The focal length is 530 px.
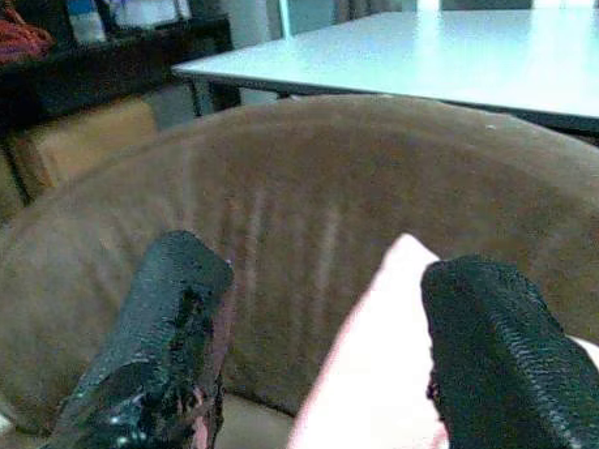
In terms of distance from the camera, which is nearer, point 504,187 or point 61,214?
point 504,187

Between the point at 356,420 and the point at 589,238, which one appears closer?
the point at 356,420

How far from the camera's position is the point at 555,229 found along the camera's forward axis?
0.450 meters

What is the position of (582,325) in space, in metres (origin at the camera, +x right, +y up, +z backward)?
(0.212, -0.076, -0.402)

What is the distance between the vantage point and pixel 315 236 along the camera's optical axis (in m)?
0.613

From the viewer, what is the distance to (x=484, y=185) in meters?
0.504

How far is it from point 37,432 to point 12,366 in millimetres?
110

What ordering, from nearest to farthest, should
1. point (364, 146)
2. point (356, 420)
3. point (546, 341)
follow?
point (546, 341) < point (356, 420) < point (364, 146)

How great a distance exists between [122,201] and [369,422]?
1.633ft

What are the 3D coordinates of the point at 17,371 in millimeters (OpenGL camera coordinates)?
(-355, -185, -661)

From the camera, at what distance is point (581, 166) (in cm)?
47.3

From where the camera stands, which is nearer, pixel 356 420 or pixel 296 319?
pixel 356 420

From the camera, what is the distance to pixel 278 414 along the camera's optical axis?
699 mm

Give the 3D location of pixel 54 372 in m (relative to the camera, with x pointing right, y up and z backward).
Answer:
(-0.316, -0.191, -0.677)

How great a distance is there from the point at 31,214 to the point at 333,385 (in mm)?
519

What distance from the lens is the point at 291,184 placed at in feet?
2.083

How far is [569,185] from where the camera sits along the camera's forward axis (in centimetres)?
46.0

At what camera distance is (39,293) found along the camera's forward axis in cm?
66.3

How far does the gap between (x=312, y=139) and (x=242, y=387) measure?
0.342 meters

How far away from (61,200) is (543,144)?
1.893ft

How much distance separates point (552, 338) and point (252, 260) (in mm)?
595

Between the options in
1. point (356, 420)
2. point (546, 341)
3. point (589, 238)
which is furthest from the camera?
point (589, 238)

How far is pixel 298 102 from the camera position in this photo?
27.57 inches
